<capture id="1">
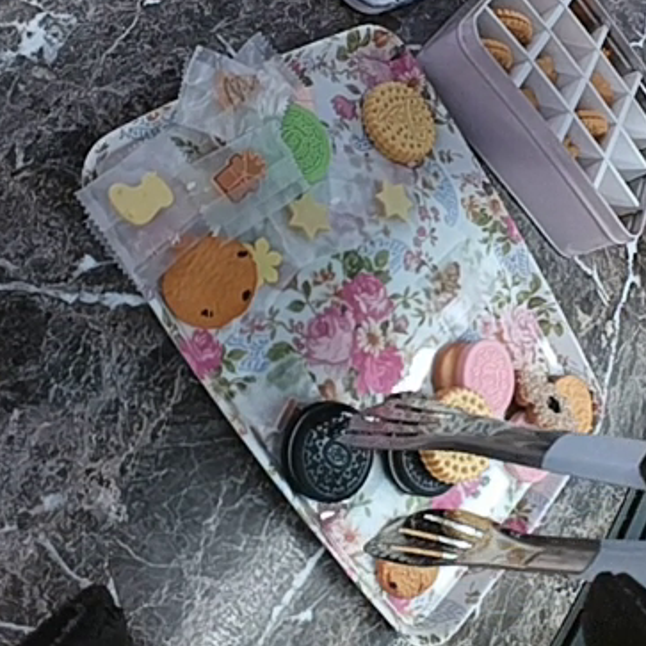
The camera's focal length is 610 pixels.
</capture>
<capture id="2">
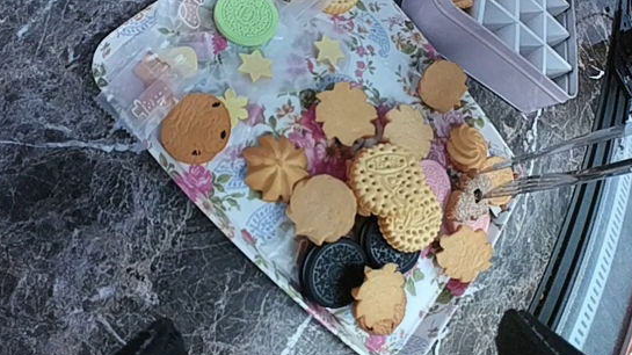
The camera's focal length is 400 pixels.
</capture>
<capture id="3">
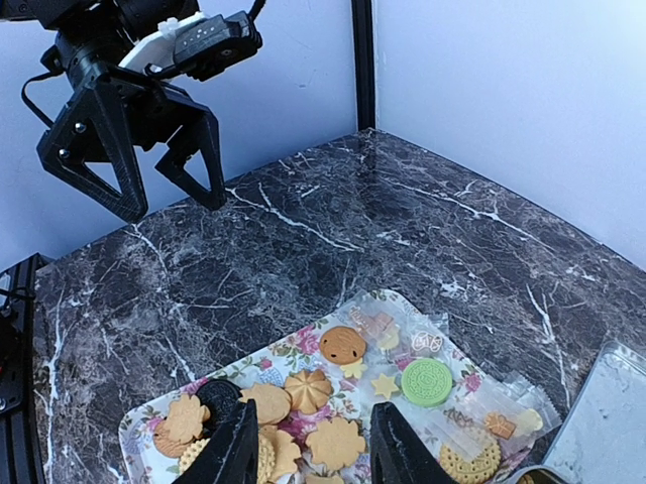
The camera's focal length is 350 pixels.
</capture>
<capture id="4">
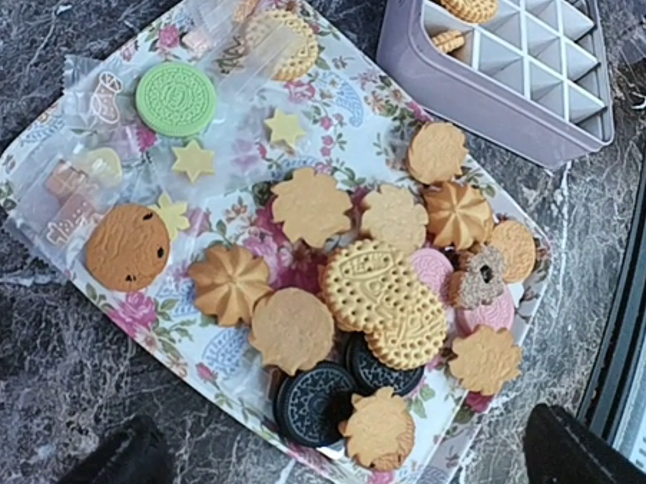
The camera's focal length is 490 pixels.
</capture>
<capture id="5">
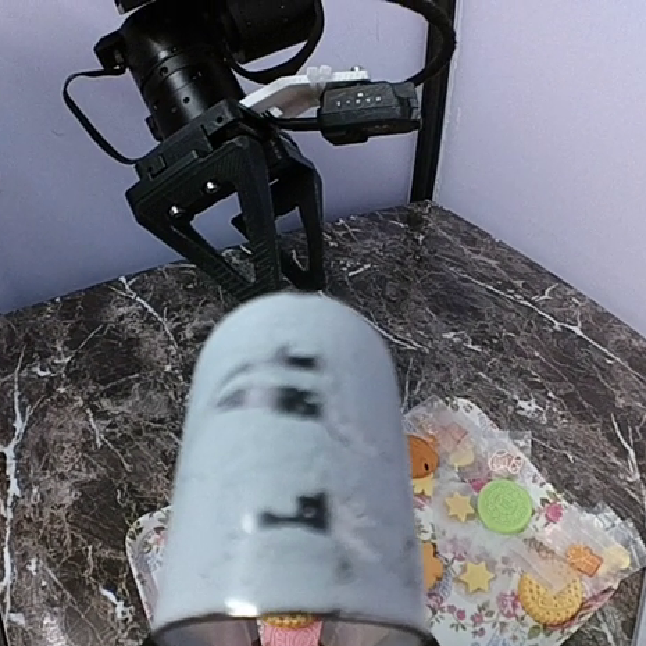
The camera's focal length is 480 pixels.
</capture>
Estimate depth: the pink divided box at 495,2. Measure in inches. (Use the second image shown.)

about 12 inches

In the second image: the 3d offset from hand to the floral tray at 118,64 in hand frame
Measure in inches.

left: 5 inches, up: 1 inch, forward: 6 inches

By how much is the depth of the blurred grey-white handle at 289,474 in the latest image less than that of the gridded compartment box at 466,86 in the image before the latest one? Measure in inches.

9 inches

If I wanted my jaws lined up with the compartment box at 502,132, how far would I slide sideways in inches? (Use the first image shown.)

right: 4 inches

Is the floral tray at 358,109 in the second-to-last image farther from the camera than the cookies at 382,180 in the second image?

yes

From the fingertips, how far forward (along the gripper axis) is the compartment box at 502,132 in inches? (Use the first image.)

about 12 inches

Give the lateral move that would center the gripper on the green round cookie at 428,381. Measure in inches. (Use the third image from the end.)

right: 4 inches

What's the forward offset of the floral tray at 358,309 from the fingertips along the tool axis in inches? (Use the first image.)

about 8 inches

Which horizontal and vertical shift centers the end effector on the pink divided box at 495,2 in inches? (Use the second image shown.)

right: 5 inches, up: 2 inches

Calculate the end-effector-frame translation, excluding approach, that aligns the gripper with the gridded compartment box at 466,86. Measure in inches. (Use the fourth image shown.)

right: 3 inches, up: 1 inch

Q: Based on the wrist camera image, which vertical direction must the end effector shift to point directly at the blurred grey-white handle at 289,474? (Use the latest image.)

up

